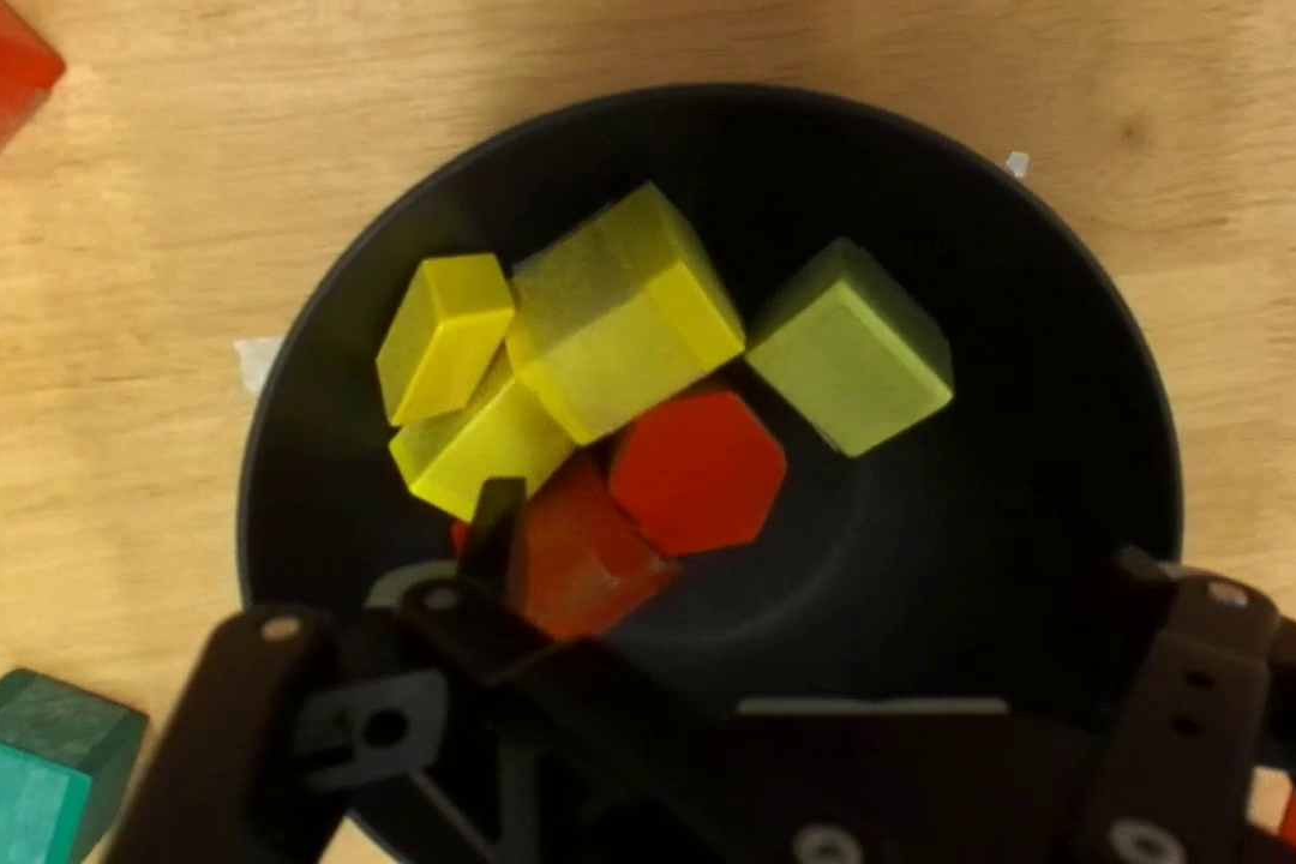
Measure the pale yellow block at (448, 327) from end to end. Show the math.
Physical size ≈ 3.6 cm
Edges: (404, 422), (483, 254)
Size in pixels = sqrt((483 - 404)^2 + (422 - 254)^2) = 186 px
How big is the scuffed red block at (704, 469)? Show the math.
Physical size ≈ 3.3 cm
Edges: (641, 527), (759, 421)
Size in pixels = sqrt((759 - 641)^2 + (527 - 421)^2) = 159 px
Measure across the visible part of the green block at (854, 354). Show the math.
Physical size ≈ 3.3 cm
Edges: (797, 409), (912, 300)
Size in pixels = sqrt((912 - 797)^2 + (409 - 300)^2) = 158 px
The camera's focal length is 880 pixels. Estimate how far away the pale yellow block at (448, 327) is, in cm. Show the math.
Distance from the camera = focal length * physical size / size in pixels = 880 * 3.6 / 186 = 17.0 cm
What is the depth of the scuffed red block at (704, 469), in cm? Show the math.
Distance from the camera = focal length * physical size / size in pixels = 880 * 3.3 / 159 = 18.3 cm
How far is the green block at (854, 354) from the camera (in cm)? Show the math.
Distance from the camera = focal length * physical size / size in pixels = 880 * 3.3 / 158 = 18.4 cm
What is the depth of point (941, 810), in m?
0.082
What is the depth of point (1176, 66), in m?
0.200
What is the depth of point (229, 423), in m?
0.221
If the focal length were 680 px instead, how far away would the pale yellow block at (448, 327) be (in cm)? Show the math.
Distance from the camera = focal length * physical size / size in pixels = 680 * 3.6 / 186 = 13.2 cm
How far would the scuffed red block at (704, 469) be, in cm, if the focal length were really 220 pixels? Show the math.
Distance from the camera = focal length * physical size / size in pixels = 220 * 3.3 / 159 = 4.6 cm
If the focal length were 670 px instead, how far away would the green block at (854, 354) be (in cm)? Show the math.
Distance from the camera = focal length * physical size / size in pixels = 670 * 3.3 / 158 = 14.0 cm
